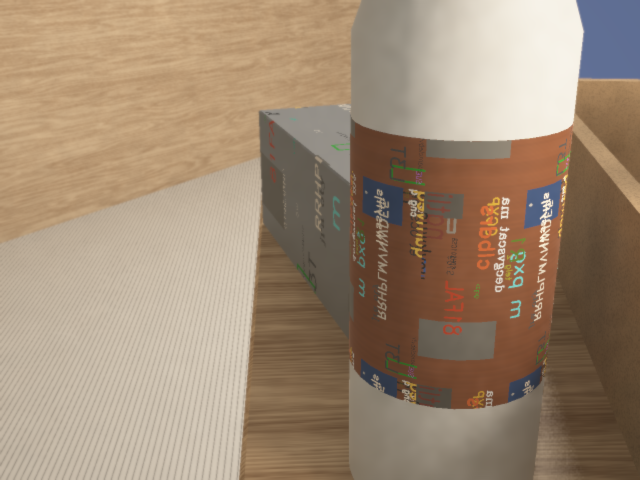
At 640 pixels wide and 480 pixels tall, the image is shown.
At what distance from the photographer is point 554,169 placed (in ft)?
0.633

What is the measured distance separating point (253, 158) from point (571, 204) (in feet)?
11.428

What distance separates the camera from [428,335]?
0.202 meters

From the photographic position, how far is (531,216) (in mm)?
193

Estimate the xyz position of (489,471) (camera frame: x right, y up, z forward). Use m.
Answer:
(0.049, -0.066, 0.218)

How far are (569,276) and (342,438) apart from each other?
15.6 centimetres

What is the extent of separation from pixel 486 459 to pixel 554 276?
5.5cm

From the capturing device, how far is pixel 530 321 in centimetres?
20.6

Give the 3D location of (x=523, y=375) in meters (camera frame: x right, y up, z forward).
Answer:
(0.056, -0.038, 0.211)

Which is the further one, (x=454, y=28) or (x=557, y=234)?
(x=557, y=234)

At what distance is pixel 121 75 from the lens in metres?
3.026

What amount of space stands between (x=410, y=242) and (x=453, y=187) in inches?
0.74

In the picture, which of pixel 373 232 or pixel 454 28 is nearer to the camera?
pixel 454 28

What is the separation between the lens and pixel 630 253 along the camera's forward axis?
0.859 feet

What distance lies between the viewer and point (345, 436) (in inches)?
10.40

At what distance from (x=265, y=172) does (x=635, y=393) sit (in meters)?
0.254

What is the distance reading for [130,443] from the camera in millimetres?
1623

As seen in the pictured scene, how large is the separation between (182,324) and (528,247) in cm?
200.2

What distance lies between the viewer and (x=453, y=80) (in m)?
0.177

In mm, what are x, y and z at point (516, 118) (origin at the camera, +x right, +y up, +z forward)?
(47, 29, 181)
